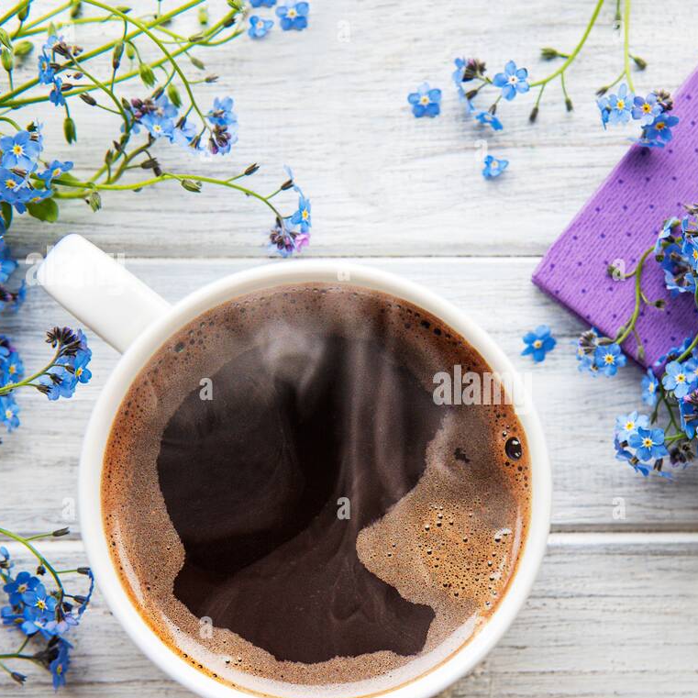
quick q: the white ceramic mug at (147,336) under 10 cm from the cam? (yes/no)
no
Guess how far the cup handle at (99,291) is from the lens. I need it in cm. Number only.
24.8
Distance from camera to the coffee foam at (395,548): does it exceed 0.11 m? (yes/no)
yes
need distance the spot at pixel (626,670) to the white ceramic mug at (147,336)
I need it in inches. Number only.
5.2
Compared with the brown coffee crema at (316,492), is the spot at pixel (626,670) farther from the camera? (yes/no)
yes
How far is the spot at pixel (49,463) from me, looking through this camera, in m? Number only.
0.300
